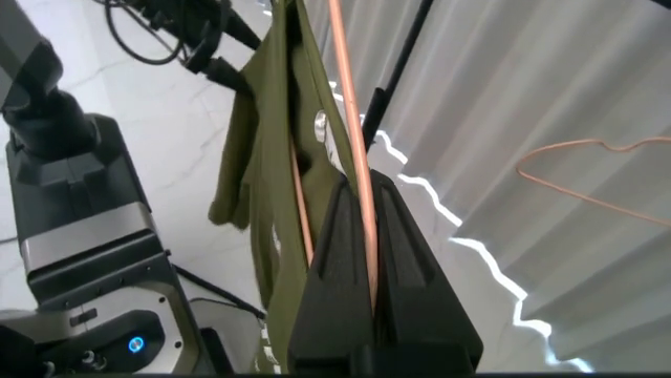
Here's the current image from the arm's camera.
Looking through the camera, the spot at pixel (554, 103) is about 111 centimeters away.
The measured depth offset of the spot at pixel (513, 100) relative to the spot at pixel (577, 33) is 22 centimeters.
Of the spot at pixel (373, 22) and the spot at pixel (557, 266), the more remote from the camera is the spot at pixel (373, 22).
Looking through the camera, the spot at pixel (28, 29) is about 38 centimeters away.
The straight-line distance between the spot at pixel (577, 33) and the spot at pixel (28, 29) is 127 centimeters.
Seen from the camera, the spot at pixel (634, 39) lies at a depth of 90 centimeters.
